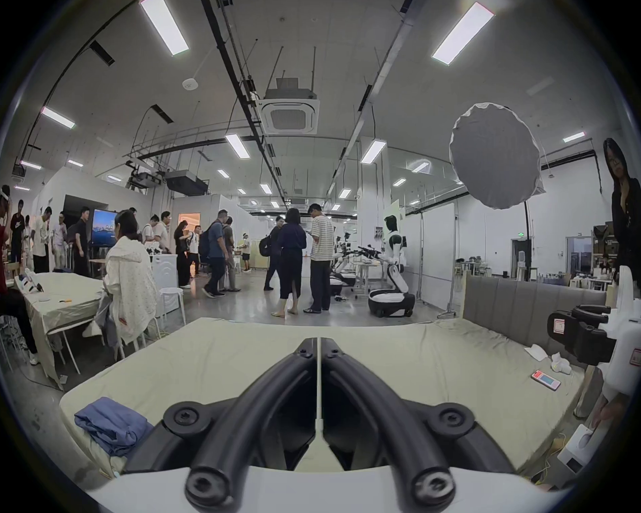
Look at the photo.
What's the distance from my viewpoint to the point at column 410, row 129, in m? Judging by eye, the point at column 410, row 129 is 4.99 metres from the camera.
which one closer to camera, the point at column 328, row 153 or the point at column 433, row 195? Between the point at column 328, row 153 and the point at column 433, row 195, the one that comes first in depth is the point at column 328, row 153.
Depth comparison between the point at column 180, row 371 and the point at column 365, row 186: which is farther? From the camera's viewpoint, the farther of the point at column 180, row 371 and the point at column 365, row 186 is the point at column 365, row 186.
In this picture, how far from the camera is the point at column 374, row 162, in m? Along the camera's viewing axis, the point at column 374, row 162 is 6.40 metres out.
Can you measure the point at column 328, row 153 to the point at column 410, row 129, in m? A string stretched from the point at column 328, row 153 to the point at column 410, row 129 would measure 3.43 metres.
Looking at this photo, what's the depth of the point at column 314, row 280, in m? The point at column 314, row 280 has a depth from the camera of 2.98 metres.
